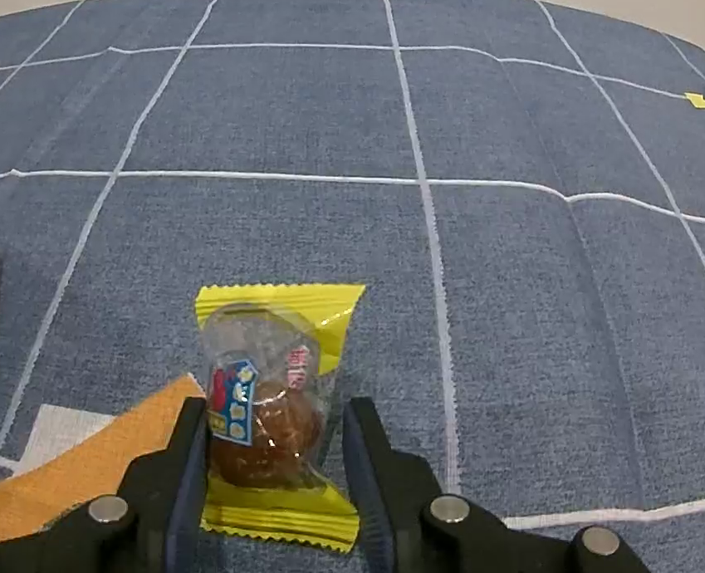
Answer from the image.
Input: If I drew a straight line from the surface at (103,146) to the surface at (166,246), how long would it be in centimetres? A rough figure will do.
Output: Approximately 8 cm.
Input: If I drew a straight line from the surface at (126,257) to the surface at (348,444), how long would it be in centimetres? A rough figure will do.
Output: Approximately 11 cm.
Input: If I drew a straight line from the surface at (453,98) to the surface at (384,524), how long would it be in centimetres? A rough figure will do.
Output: Approximately 22 cm.
